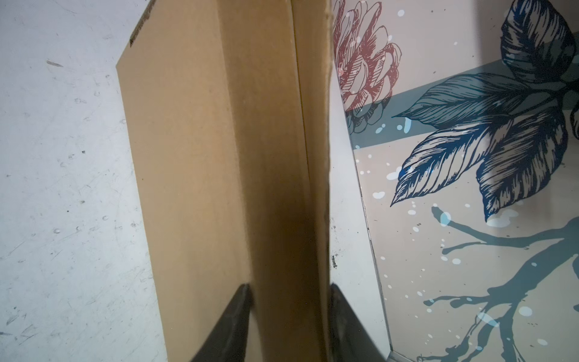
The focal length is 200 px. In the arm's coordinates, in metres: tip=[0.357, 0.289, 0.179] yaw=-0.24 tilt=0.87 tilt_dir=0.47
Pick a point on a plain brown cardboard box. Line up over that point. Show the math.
Plain brown cardboard box: at (224, 68)
Spot straight below the gripper: (286, 294)
Error right in the image: about -0.027 m
Error up in the image: about 0.095 m
Image right, in the arm's axes = (cos(yaw), sin(yaw)) = (cos(-0.24), sin(-0.24)) = (0.971, -0.238)
Image up, in the arm's axes = (-sin(yaw), cos(yaw)) = (0.238, 0.971)
Move = error right * image right + error up * image up = -0.027 * (0.971, -0.238) + 0.095 * (0.238, 0.971) = (-0.004, 0.099) m
Goal = tip + move = (0.357, 0.289) + (-0.004, 0.099) = (0.353, 0.388) m
Distance to move = sqrt((-0.004)^2 + 0.099^2) = 0.099 m
Already lined up (within 0.02 m)? 0.099 >= 0.02, so no
